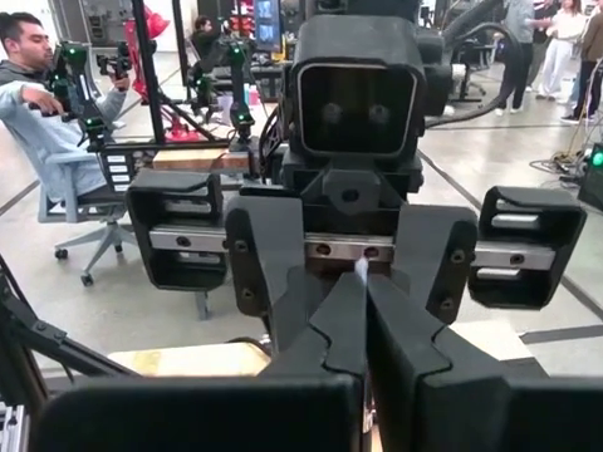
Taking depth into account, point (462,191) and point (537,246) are 351.7 cm apart.
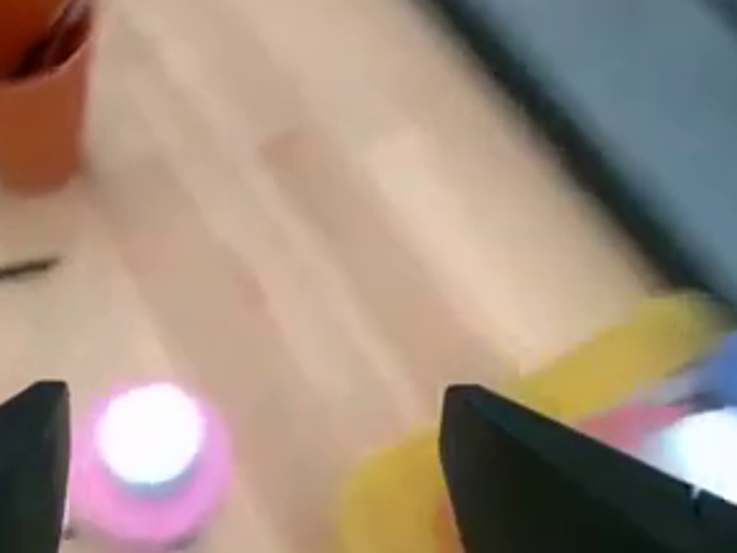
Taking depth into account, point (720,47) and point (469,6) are 144.0 cm apart.
